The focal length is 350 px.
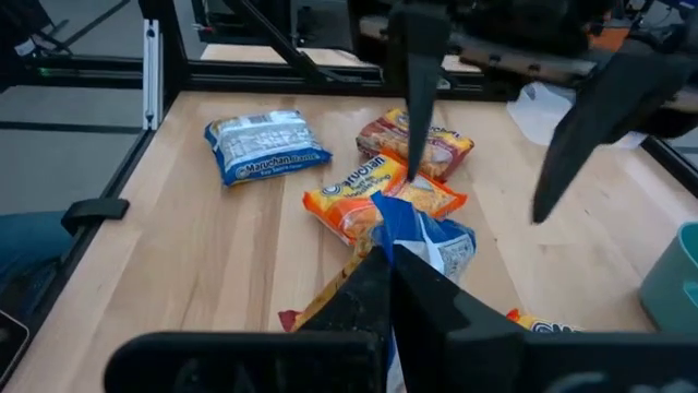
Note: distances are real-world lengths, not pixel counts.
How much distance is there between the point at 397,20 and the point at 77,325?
33.0cm

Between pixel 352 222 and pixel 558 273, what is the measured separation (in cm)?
21.6

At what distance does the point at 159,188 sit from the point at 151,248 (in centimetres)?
8.7

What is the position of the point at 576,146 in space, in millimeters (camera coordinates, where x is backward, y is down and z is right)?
(-149, -22, 96)

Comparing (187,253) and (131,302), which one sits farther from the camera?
(187,253)

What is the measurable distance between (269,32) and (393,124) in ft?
0.728

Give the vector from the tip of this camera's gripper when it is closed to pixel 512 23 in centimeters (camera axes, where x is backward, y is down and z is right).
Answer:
(-5.8, -10.2, 6.6)

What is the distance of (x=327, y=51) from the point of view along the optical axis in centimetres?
68.0

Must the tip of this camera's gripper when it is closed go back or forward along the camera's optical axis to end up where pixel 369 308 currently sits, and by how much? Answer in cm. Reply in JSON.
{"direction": "back", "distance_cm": 4.3}

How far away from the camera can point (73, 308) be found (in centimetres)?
29.5

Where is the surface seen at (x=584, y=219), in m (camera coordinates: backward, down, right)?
(-0.413, 0.026, 0.275)

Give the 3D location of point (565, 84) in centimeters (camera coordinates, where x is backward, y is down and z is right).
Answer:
(-17.5, -5.7, 10.8)

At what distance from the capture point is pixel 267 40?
0.510 meters

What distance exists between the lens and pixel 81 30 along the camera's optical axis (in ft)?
8.393

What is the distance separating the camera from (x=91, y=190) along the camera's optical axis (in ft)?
4.810

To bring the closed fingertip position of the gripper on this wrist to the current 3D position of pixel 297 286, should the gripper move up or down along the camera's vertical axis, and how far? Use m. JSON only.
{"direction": "down", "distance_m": 0.063}

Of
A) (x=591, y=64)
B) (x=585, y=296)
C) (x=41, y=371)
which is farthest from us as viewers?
(x=585, y=296)

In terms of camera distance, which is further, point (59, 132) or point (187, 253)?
point (59, 132)

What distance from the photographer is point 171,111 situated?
0.514 m

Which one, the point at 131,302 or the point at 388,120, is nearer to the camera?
the point at 131,302

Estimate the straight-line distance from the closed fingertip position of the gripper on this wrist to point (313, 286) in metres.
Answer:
0.230

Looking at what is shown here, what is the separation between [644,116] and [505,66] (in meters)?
0.065

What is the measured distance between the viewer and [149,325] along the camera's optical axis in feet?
0.949

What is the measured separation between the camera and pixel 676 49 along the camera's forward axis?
14.2 cm

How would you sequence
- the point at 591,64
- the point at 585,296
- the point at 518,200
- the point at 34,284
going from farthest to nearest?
1. the point at 518,200
2. the point at 585,296
3. the point at 34,284
4. the point at 591,64

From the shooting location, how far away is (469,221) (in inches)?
15.69

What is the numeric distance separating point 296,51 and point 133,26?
2.908 meters
